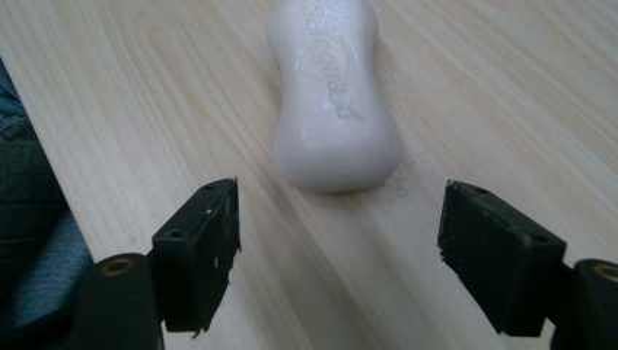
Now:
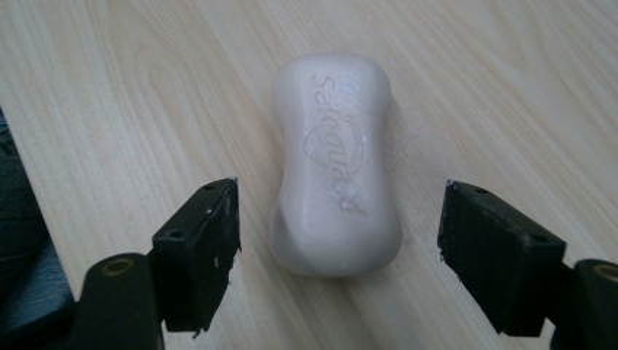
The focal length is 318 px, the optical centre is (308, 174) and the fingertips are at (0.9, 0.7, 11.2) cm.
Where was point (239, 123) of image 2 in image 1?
[237, 71]
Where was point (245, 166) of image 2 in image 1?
[246, 109]
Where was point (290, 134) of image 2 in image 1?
[286, 59]
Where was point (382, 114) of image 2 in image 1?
[371, 37]
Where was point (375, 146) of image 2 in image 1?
[366, 62]
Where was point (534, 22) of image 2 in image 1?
out of view
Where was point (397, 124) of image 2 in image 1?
[387, 62]
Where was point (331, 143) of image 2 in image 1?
[325, 60]
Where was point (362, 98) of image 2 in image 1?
[350, 21]
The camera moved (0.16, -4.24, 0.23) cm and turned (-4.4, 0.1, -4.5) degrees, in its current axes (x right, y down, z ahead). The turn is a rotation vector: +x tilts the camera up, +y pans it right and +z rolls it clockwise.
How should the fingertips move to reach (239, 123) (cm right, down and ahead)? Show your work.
In image 1: (237, 71)
Lens distortion: small
With the camera's turn undone = (237, 71) rotated by (4.4, -0.1, 4.5) degrees = (244, 38)
Shift in y = 38 - 123 = -85 px
Pixels from centre = 38 - 174 = -136 px
Depth = (focal length * move down - pixels from centre * move ahead) / shift = (318 * (-4.24) - (-136) * 0.23) / (-85) = (-1348.32 - (-31.28)) / (-85) = -1317.04 / (-85) = 15.5 cm
Right of the camera = (x - centre x) * depth / focal length = (239 - 308) * 15.5 / 318 = -3.4 cm
Down from the camera = (y - centre y) * depth / focal length = (123 - 174) * 15.5 / 318 = -2.5 cm
From the fingertips = (right, down, depth) - fingertips = (-3.4, -2.5, 15.5) - (0.9, 0.7, 11.2) = (-4.3, -3.2, 4.3) cm
If I closed now, would that point be between the fingertips? no
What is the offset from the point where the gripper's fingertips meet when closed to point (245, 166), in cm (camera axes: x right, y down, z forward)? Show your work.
In image 1: (246, 109)
Lens distortion: small
With the camera's turn undone = (246, 109) rotated by (4.4, -0.1, 4.5) degrees = (251, 78)
Shift in y = 78 - 166 = -88 px
Pixels from centre = 78 - 174 = -96 px
Depth = (focal length * move down - pixels from centre * move ahead) / shift = (318 * (-4.24) - (-96) * 0.23) / (-88) = (-1348.32 - (-22.08)) / (-88) = -1326.24 / (-88) = 15.1 cm
Right of the camera = (x - centre x) * depth / focal length = (245 - 308) * 15.1 / 318 = -3.0 cm
Down from the camera = (y - centre y) * depth / focal length = (166 - 174) * 15.1 / 318 = -0.4 cm
From the fingertips = (right, down, depth) - fingertips = (-3.0, -0.4, 15.1) - (0.9, 0.7, 11.2) = (-3.9, -1.1, 3.9) cm
If I closed now, would that point be between the fingertips? no
